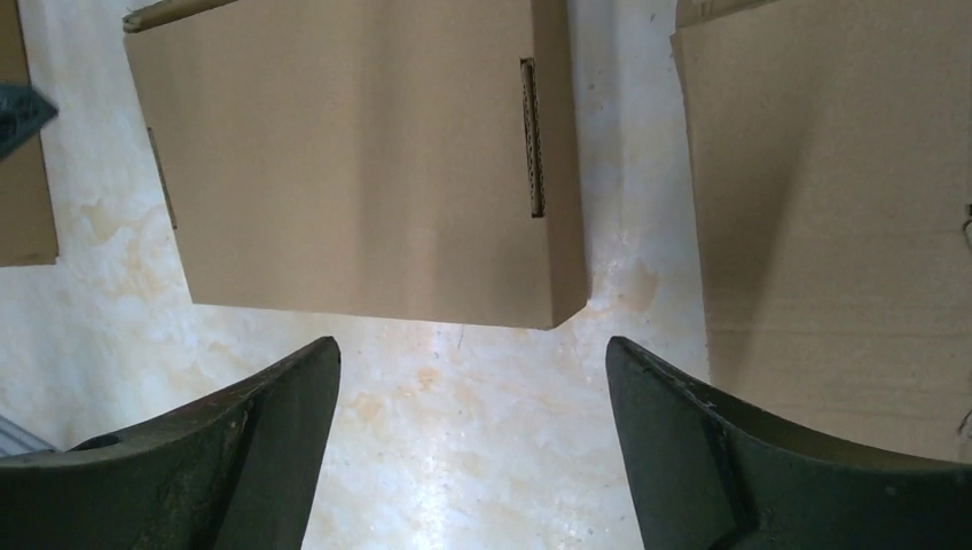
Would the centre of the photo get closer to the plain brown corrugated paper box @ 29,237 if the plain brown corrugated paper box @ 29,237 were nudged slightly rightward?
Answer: Yes
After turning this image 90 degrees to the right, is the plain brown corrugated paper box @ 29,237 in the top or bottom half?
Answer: Top
